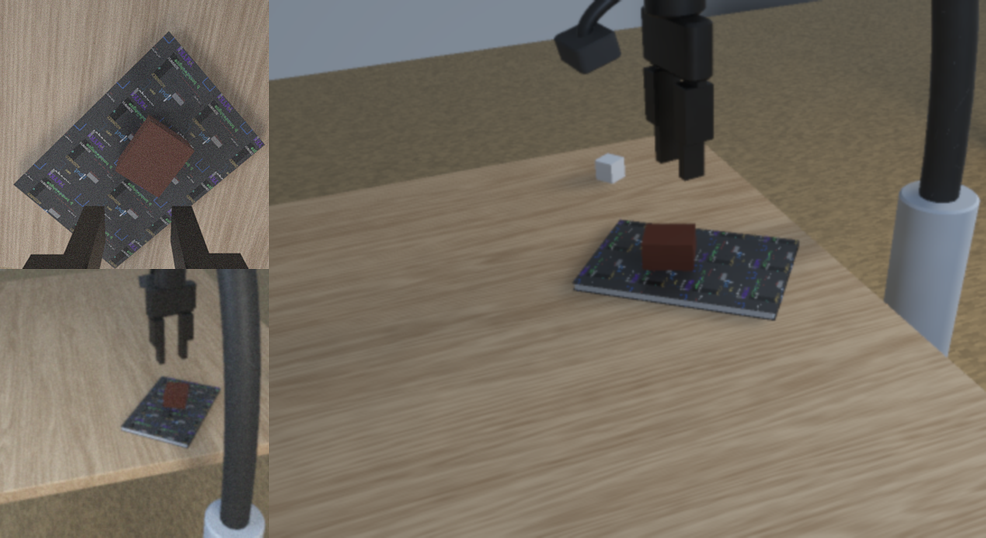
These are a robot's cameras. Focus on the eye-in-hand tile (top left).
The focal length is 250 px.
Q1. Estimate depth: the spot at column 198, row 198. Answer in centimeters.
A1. Its depth is about 26.1 cm.

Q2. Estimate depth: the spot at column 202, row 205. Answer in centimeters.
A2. Its depth is about 27.4 cm.

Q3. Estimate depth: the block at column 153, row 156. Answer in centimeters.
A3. Its depth is about 21.6 cm.

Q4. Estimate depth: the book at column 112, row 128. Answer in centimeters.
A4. Its depth is about 24.4 cm.

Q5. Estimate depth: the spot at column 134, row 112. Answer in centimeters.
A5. Its depth is about 23.9 cm.

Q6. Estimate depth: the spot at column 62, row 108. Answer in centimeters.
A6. Its depth is about 25.0 cm.

